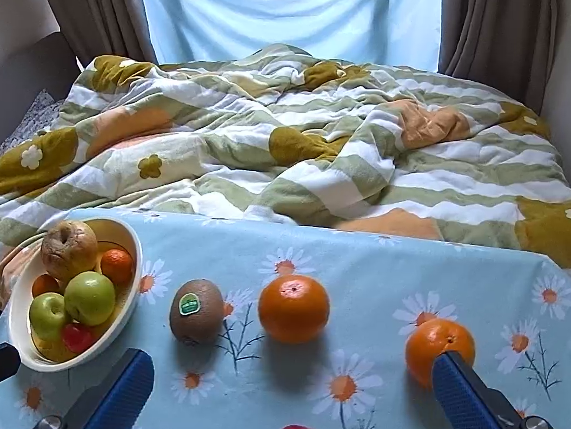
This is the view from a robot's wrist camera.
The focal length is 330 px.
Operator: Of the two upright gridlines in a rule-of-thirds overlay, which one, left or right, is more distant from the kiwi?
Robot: Right
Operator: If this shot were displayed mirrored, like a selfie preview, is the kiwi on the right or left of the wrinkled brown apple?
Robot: Left
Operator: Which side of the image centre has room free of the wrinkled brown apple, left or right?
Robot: Right
